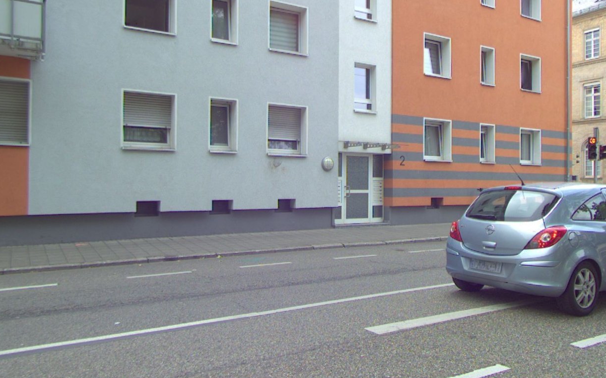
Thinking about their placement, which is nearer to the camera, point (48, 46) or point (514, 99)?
point (48, 46)

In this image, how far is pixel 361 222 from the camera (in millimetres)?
15076

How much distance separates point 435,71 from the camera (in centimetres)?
1690

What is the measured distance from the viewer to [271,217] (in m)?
13.6

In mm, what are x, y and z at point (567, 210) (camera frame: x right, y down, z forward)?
(2957, 225, 5490)

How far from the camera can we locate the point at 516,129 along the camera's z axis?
18.7 meters

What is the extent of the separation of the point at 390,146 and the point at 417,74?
8.55 ft

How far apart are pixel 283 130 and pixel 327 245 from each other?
13.2ft

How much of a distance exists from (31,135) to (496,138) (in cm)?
1507

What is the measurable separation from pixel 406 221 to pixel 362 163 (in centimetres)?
228

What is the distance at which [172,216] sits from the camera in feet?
39.8

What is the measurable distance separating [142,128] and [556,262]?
9.68m

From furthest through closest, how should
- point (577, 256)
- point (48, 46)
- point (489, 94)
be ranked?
point (489, 94) > point (48, 46) > point (577, 256)

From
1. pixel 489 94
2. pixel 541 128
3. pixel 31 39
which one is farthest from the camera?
pixel 541 128

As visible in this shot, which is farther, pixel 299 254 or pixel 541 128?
pixel 541 128

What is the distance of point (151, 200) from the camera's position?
12.0 meters

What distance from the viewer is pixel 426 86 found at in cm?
1622

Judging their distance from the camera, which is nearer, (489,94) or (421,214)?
(421,214)

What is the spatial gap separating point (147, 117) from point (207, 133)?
5.12ft

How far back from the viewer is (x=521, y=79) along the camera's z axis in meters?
19.3

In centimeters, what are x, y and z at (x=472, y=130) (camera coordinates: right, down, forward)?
(607, -202, 1745)

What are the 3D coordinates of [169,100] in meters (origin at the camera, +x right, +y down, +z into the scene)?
(-3.31, -2.12, 12.08)

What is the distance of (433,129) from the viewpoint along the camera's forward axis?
1724 cm
